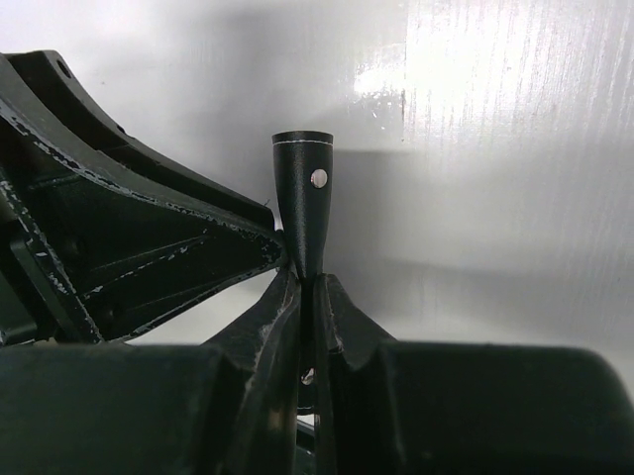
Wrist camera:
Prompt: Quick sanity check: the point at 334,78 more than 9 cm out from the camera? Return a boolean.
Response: true

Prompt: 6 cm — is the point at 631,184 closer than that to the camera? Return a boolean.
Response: false

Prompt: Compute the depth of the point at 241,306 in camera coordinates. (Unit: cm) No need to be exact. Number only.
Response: 25

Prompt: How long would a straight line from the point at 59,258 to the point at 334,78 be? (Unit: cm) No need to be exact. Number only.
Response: 14

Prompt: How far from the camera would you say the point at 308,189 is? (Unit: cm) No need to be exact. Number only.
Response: 14

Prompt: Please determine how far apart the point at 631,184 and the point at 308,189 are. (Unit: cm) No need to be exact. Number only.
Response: 12

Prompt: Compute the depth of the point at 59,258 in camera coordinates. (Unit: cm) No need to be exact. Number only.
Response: 12

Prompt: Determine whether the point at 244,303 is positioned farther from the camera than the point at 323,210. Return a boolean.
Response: true

